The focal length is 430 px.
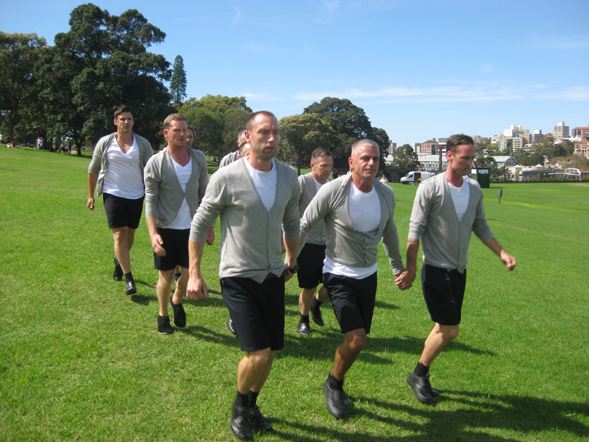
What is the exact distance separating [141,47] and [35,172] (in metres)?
29.4

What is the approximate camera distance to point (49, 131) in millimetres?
43125

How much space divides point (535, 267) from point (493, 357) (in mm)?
8135

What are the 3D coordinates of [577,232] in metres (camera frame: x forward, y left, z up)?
(22.17, -14.72, -0.62)

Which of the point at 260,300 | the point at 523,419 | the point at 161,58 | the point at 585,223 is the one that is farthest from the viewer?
the point at 161,58

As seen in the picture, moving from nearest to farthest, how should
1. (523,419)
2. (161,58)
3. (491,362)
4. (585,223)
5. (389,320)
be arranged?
(523,419)
(491,362)
(389,320)
(585,223)
(161,58)

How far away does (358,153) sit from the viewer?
3.74 meters

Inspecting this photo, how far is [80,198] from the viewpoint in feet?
46.8

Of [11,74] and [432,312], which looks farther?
[11,74]

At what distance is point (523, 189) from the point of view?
67.7 m

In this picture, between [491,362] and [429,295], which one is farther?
[491,362]

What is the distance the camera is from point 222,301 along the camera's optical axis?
6355mm

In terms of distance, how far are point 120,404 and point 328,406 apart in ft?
5.66

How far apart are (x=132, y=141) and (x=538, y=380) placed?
5924 mm

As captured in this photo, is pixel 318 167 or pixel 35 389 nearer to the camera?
pixel 35 389

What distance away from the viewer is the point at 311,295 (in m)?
5.41

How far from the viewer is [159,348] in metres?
4.48

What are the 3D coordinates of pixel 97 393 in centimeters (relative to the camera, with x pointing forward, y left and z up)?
(354, 164, -144)

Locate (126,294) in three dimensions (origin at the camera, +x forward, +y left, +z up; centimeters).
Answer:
(592, 233, -102)

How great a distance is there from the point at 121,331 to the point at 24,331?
94cm

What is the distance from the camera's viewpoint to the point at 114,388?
3.66 meters

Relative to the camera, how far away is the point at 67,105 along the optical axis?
141 feet

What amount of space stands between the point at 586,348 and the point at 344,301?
14.3 feet
